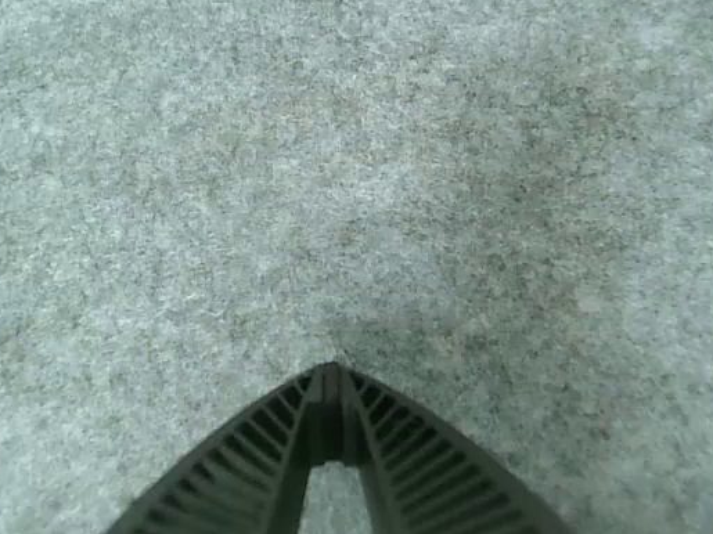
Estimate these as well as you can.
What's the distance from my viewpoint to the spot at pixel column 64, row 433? 0.156 m.
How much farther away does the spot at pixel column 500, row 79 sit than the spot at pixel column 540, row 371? 0.024 m.
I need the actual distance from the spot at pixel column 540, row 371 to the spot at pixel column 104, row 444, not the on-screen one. 0.108 m.
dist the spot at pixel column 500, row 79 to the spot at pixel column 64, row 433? 0.148 m.
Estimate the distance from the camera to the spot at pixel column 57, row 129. 0.181 m.
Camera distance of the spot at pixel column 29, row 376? 0.161 m.
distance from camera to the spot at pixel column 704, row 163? 0.164 m.
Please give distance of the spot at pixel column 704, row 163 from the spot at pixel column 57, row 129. 0.178 m.
